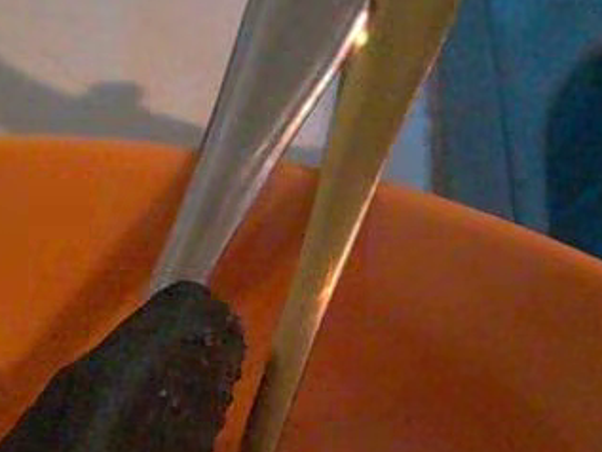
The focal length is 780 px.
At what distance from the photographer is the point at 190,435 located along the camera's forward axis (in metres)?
0.085

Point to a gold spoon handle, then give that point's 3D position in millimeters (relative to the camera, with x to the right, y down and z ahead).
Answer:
(357,99), at (8, -18, 110)

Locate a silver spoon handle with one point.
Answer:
(264, 80)

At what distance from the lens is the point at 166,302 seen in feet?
0.302

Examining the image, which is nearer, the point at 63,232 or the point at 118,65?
the point at 63,232

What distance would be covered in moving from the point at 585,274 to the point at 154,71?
0.620ft

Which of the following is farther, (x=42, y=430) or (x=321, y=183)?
(x=321, y=183)

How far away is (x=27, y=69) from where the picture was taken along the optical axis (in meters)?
0.258

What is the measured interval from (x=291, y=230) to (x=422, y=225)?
0.018m

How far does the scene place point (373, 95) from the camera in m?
0.111

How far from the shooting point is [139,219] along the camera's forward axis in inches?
4.59

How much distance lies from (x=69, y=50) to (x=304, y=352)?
0.193m

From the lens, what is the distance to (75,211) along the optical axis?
0.118 metres

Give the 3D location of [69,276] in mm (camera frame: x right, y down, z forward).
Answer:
(-34, 8, 117)

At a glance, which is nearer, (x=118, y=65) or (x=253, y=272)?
(x=253, y=272)

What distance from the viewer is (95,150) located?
0.119m

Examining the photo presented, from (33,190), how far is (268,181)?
35 millimetres

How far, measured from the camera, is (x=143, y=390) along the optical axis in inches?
2.97

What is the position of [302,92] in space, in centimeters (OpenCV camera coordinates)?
(0.1, -1.9, 11.1)
